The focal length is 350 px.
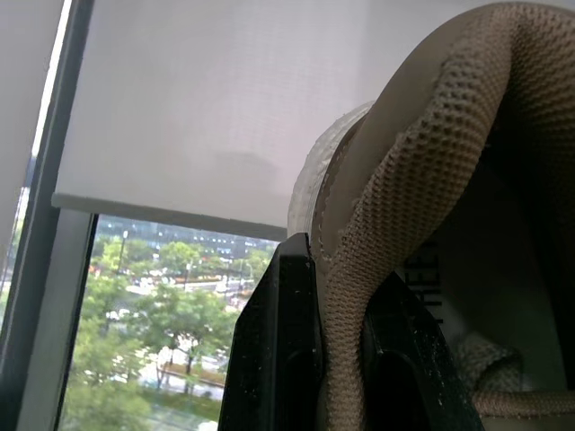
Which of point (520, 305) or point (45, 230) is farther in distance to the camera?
point (45, 230)

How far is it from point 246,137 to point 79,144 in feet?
1.082

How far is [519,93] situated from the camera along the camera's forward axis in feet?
0.206

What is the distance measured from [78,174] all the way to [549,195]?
2.549 ft

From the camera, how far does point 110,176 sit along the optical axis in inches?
27.41

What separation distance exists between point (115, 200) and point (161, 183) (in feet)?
0.311

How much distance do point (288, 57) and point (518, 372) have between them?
2.405 feet

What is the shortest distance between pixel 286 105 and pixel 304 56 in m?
0.109

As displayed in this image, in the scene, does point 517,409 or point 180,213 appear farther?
point 180,213

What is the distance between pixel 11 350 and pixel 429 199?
0.736 meters

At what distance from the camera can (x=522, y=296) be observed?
0.096 m

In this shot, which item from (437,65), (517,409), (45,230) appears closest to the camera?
(437,65)

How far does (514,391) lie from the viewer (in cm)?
8.9

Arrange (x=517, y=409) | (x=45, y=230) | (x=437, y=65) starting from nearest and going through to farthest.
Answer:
(x=437, y=65), (x=517, y=409), (x=45, y=230)

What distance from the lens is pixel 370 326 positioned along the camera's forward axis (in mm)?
60

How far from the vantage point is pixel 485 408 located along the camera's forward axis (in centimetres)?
8.2

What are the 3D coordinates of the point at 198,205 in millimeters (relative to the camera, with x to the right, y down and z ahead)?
(-188, -21, 720)

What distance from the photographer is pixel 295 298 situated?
64 millimetres

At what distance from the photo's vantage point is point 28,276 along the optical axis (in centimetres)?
61.3

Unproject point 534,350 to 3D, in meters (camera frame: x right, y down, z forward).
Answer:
(0.065, 0.036, 0.093)

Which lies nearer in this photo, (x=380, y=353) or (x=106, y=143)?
(x=380, y=353)

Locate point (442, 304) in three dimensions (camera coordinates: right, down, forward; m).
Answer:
(0.043, 0.025, 0.099)

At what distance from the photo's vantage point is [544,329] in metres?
0.093
